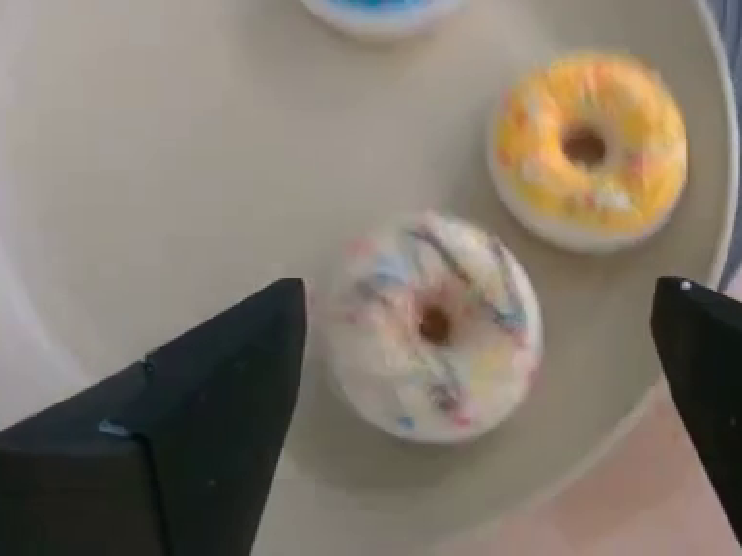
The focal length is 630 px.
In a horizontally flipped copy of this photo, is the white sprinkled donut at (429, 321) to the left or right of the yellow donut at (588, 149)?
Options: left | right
right
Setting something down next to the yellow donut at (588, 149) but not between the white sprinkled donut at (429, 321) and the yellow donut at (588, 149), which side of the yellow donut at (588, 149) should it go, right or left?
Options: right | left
right
